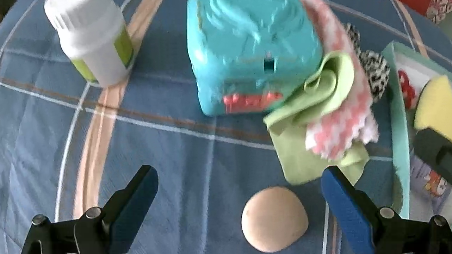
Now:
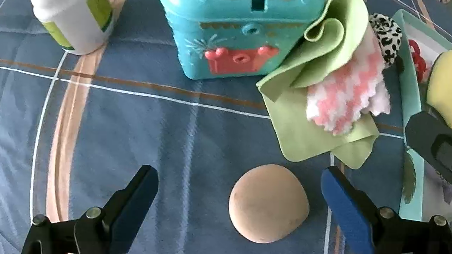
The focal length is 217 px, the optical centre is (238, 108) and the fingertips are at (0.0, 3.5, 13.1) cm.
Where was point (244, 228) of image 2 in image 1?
[254, 240]
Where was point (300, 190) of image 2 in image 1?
[300, 208]
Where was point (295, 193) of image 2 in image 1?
[296, 210]
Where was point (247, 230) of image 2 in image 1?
[256, 241]
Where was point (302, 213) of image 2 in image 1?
[302, 227]
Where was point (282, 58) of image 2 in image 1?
[285, 99]
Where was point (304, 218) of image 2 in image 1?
[304, 231]
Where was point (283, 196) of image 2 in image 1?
[286, 213]
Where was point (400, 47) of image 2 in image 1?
[388, 82]
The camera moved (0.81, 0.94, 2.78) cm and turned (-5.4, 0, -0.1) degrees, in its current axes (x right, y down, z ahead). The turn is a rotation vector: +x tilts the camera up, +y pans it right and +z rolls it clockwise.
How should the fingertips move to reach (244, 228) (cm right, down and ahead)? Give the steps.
Same point in image 1: (254, 240)
Lens distortion: too large to triangulate
Estimated depth ~ 11.3 cm
Right of the camera ~ 0.4 cm
Down from the camera ~ 7.0 cm
Offset = (right, down, depth) - fingertips = (0.4, 7.0, 11.3) - (0.0, 3.5, 13.1) = (0.4, 3.5, -1.8) cm
Between the fingers? no
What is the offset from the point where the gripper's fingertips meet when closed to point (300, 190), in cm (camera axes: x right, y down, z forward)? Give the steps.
Same point in image 1: (300, 208)
Lens distortion: too large to triangulate
Estimated depth ~ 12.5 cm
Right of the camera ~ 3.9 cm
Down from the camera ~ 5.1 cm
Offset = (right, down, depth) - fingertips = (3.9, 5.1, 12.5) - (0.0, 3.5, 13.1) = (3.9, 1.6, -0.6) cm
Between the fingers? maybe
